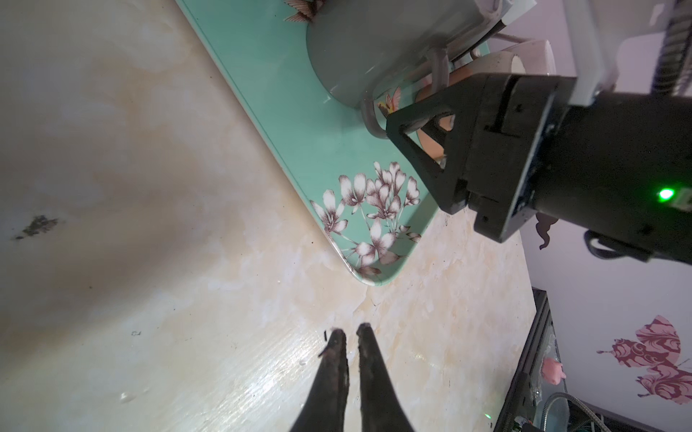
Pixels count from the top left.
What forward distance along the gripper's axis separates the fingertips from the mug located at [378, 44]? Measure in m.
Something like 0.121 m.
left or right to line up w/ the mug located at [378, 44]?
Right, that's it.
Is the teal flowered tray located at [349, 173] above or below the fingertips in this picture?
In the picture, the teal flowered tray located at [349, 173] is above the fingertips.
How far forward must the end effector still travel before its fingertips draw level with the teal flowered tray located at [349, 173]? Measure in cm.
13.7 cm or so.
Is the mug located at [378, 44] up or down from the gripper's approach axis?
Shift up.
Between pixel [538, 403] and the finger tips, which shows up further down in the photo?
Pixel [538, 403] is further down in the photo.
